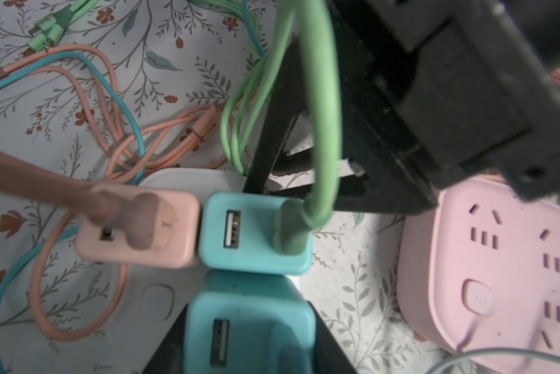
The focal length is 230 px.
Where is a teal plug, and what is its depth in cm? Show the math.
Pixel: (249, 328)
Endpoints: (185, 327), (314, 335)
Apparent size = sqrt((314 - 185)^2 + (335 - 327)^2) = 129 px
True size ≈ 3.9 cm
Distance from the camera = focal length * true size / apparent size = 230 * 3.9 / 129 = 7.0 cm
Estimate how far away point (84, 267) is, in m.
0.146
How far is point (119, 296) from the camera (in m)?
0.116
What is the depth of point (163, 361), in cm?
6.5
